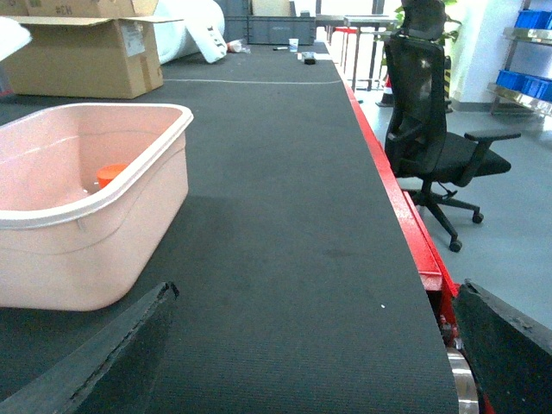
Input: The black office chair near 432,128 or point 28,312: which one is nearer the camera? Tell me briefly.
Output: Point 28,312.
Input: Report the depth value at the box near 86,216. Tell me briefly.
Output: 28.8 cm, roughly.
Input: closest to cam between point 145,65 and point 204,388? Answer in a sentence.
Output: The nearer one is point 204,388.
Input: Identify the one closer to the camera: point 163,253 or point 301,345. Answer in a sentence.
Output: Point 301,345 is closest.
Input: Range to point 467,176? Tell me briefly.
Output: Roughly 161.0 cm.
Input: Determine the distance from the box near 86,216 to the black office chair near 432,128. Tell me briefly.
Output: About 154.3 cm apart.
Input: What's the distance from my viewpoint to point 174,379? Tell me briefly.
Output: About 31.9 cm from the camera.
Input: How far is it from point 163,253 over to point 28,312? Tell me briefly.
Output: Looks like 15.6 cm.
